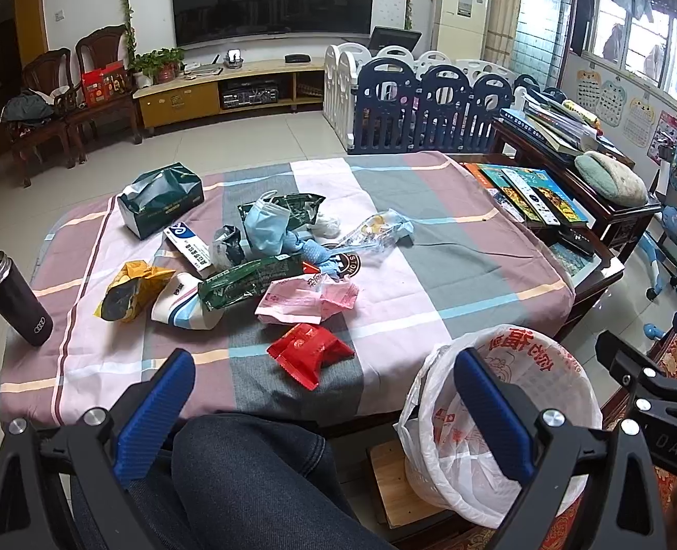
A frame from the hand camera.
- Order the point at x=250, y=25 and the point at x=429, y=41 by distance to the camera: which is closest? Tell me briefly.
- Going with the point at x=250, y=25.
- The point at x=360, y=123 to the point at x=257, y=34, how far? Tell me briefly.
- The distance is about 140cm.
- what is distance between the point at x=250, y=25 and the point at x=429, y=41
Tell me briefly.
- They're about 172cm apart.
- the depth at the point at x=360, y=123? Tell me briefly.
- Approximately 166cm.
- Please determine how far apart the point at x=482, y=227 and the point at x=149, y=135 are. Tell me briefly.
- Close to 251cm.
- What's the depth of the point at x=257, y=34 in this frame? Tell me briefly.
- 199cm or so.
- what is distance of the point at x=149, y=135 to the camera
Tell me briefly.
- The point at x=149, y=135 sits about 203cm away.
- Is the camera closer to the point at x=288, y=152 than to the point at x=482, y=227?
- no
